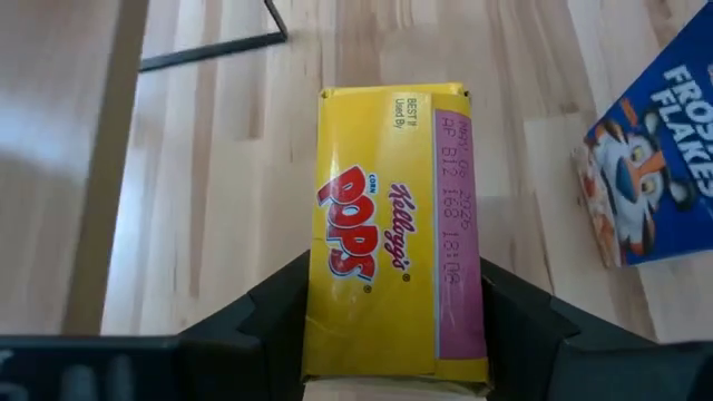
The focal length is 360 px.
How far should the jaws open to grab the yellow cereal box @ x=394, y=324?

1.5 inches

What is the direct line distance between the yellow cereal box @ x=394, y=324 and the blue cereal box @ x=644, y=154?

5.6 inches

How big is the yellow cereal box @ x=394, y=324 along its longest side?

2.7 inches

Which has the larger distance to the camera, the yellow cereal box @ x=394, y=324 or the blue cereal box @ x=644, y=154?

the blue cereal box

